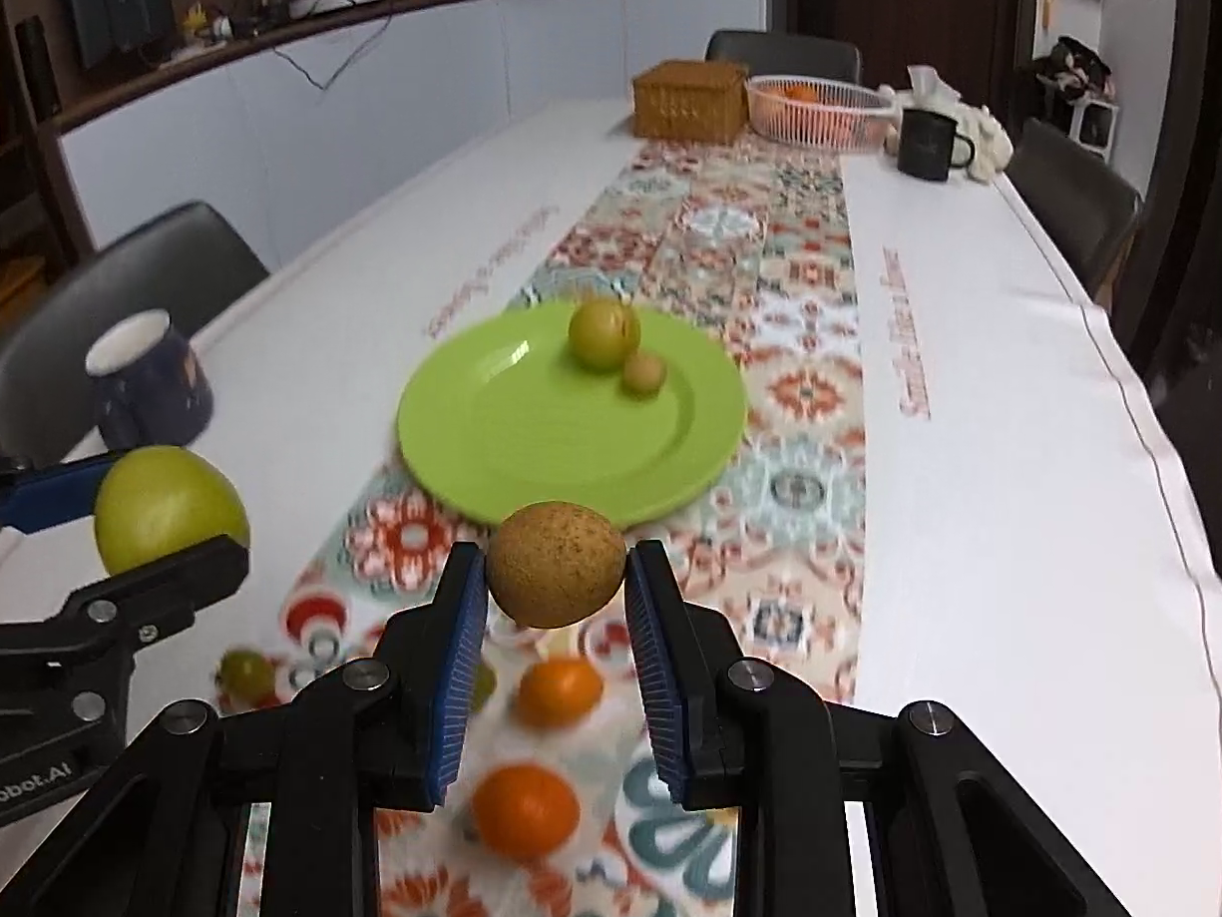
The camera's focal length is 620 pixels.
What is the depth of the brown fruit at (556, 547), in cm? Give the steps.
True span ≈ 2.5 cm
Edge pixels: (556, 501), (556, 629)
Span in the image = 629 − 501 = 128 px
Depth = focal length × true span / span in the image = 620 × 2.5 / 128 = 12.1 cm
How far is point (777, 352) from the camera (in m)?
0.429
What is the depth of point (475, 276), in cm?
55.7
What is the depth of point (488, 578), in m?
0.117
